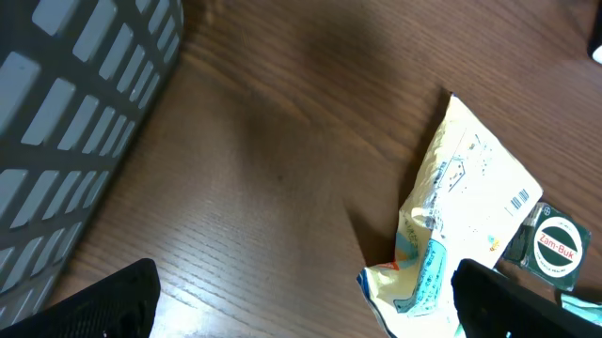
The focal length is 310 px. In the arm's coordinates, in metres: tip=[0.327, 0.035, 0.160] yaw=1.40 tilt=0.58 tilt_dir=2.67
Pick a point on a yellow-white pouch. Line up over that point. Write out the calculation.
Yellow-white pouch: pixel (475, 195)
Where the gripper would land: (263, 226)
Error right in the image ≈ 0.169 m
Error up in the image ≈ 0.028 m
Image right, in the arm's axes = (cos(yaw), sin(yaw)) = (cos(1.40), sin(1.40)) = (0.170, 0.985)
Image up, in the arm's axes = (-sin(yaw), cos(yaw)) = (-0.985, 0.170)
Move = error right × image right + error up × image up = 0.169 × (0.170, 0.985) + 0.028 × (-0.985, 0.170) = (0.001, 0.171) m
Target = tip + move = (0.327, 0.035) + (0.001, 0.171) = (0.328, 0.206) m
Length of the move = √(0.001² + 0.171²) = 0.171 m
Lined up to begin with (within 0.02 m)? 0.171 ≥ 0.02, so no
